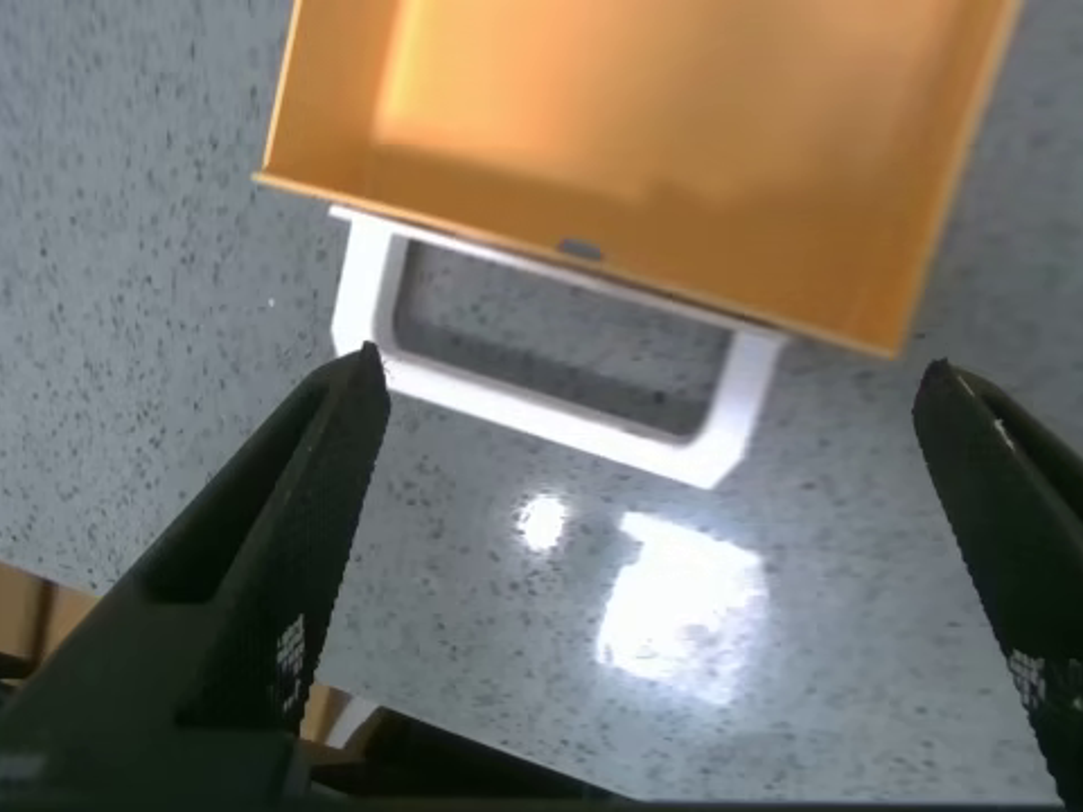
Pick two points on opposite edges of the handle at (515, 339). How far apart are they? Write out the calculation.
Actual span: about 14.6 cm
Edges: (339, 285), (757, 415)
Span in pixels = sqrt((757 - 339)^2 + (415 - 285)^2) = 438 px
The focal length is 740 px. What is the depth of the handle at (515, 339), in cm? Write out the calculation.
Depth = focal length * actual span / span in pixels = 740 * 14.6 / 438 = 24.7 cm
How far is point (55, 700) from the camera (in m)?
0.066
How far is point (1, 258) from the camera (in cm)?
30.6
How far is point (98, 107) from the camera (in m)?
0.291
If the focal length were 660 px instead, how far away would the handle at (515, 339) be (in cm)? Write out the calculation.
Depth = focal length * actual span / span in pixels = 660 * 14.6 / 438 = 22.0 cm
